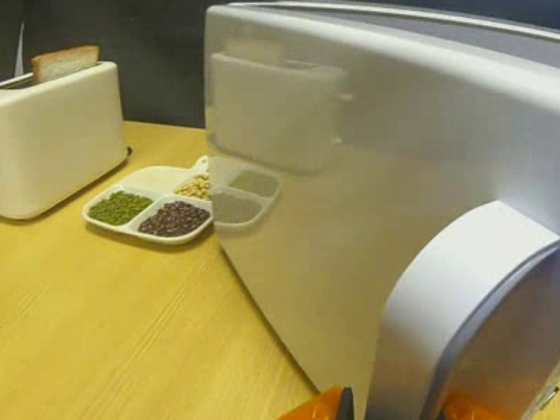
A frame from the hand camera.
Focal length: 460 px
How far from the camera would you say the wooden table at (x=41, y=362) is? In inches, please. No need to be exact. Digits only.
12
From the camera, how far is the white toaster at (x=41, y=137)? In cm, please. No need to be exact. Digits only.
46
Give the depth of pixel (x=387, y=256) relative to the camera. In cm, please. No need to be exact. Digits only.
15
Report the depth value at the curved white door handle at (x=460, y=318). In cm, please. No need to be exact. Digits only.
9
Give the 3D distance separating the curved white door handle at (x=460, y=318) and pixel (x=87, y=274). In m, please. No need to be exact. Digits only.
0.39
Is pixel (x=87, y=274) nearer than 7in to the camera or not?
No
